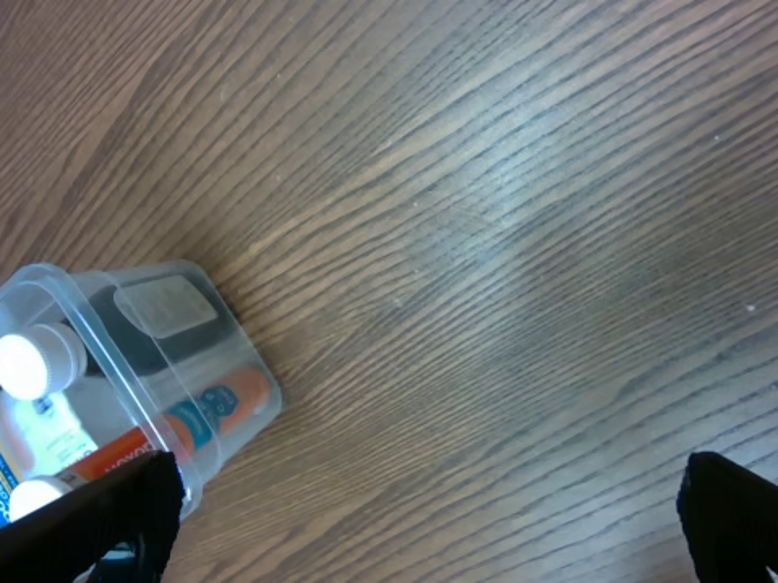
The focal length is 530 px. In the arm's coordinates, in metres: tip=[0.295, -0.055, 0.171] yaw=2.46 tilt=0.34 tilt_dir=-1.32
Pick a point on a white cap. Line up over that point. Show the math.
White cap: pixel (41, 353)
Going straight down, the gripper lands at: (524, 282)
Offset right in the picture: about -0.183 m
Offset up in the picture: about -0.019 m
Picture right, in the arm's axes = (cos(yaw), sin(yaw)) = (cos(2.46), sin(2.46)) = (-0.777, 0.630)
Picture up, in the arm's axes = (-sin(yaw), cos(yaw)) = (-0.630, -0.777)
Move = offset right * picture right + offset up * picture up = -0.183 * (-0.777, 0.630) + (-0.019) * (-0.630, -0.777) = (0.154, -0.101) m
New position = tip + move = (0.295, -0.055) + (0.154, -0.101) = (0.449, -0.156) m
Distance to move = sqrt(0.154^2 + (-0.101)^2) = 0.184 m
Lined up before moving (within 0.02 m)? 0.184 >= 0.02, so no
